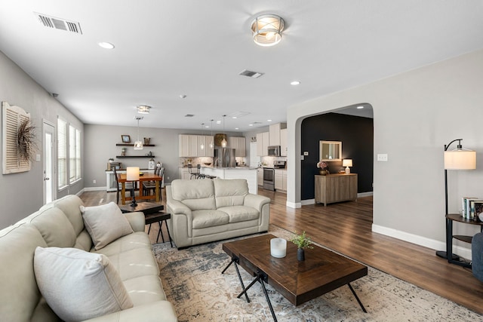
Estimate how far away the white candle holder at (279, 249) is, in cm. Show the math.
Endpoints: (278, 237), (278, 258)
Physical size ~ 18.3 cm
Size in the image = 258 - 237 = 21 px
Focal length ~ 240 px
Distance from the camera = focal length * physical size / size in the image = 240 * 18.3 / 21 = 209.1 cm
